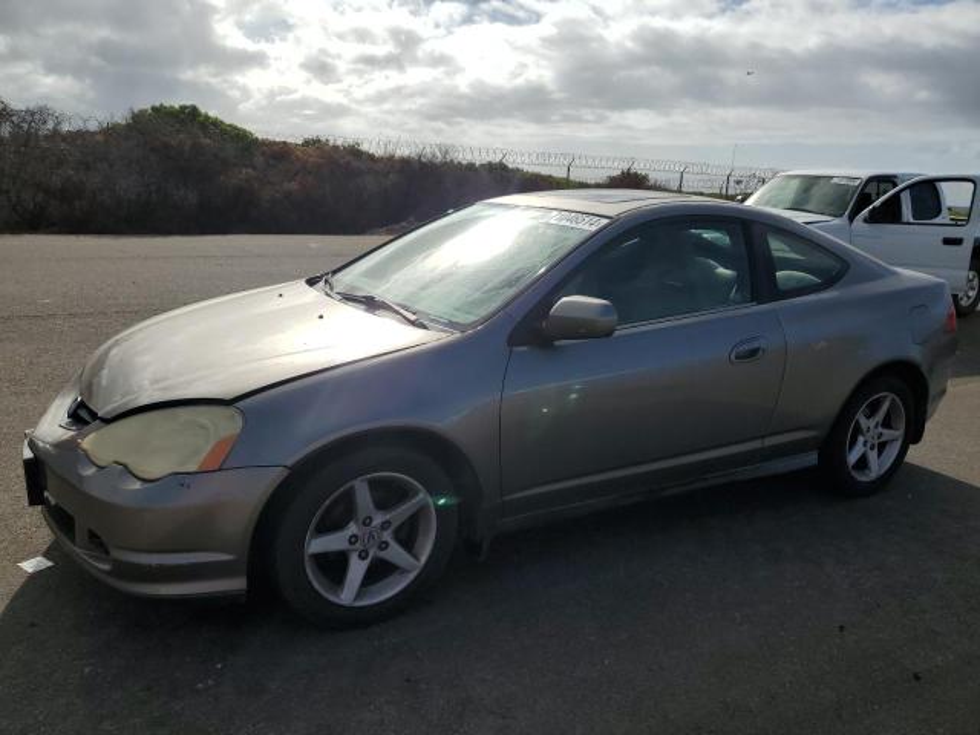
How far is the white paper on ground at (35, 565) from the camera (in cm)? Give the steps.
Opposite edges: (22, 570), (49, 559)
Physical span ≈ 11.8 cm
Span in pixels = sqrt((49 - 22)^2 + (570 - 559)^2) = 29 px
Focal length ≈ 850 px
Depth = focal length * physical span / span in pixels = 850 * 11.8 / 29 = 345.9 cm
